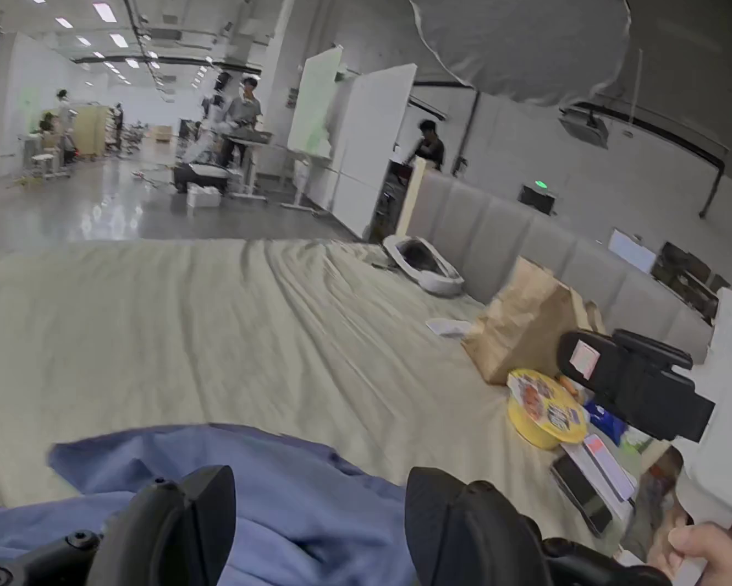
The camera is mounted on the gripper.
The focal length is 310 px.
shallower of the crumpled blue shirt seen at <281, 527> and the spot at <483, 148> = crumpled blue shirt seen at <281, 527>
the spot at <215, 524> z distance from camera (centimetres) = 6.9
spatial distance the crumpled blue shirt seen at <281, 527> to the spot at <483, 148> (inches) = 312.6
